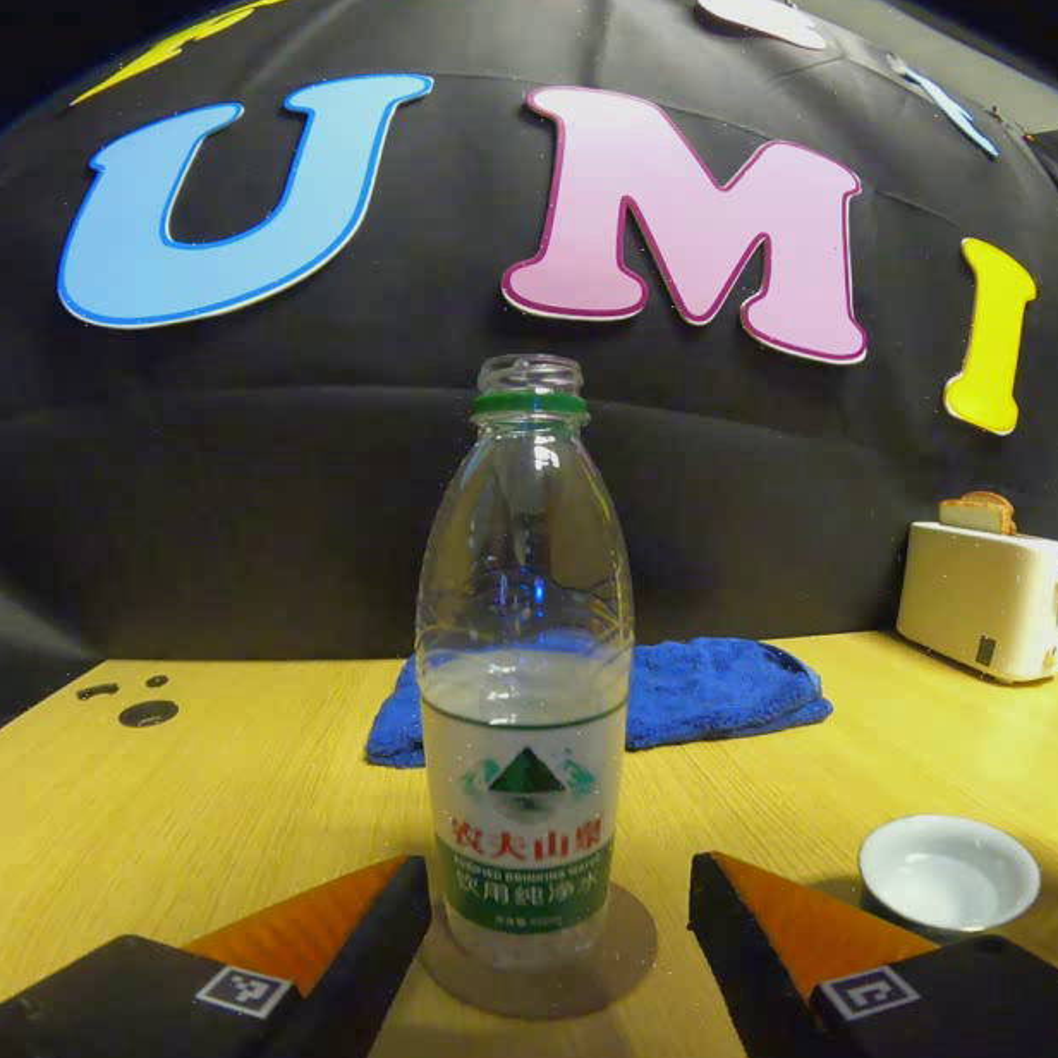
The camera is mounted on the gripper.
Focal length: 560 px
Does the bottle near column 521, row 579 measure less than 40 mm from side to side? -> no
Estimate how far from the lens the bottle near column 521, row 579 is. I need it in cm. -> roughly 12.9 cm
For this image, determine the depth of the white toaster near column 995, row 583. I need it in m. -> roughly 0.446 m
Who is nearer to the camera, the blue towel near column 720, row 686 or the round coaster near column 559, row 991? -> the round coaster
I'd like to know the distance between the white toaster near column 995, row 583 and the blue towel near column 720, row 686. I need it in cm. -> roughly 34.7 cm
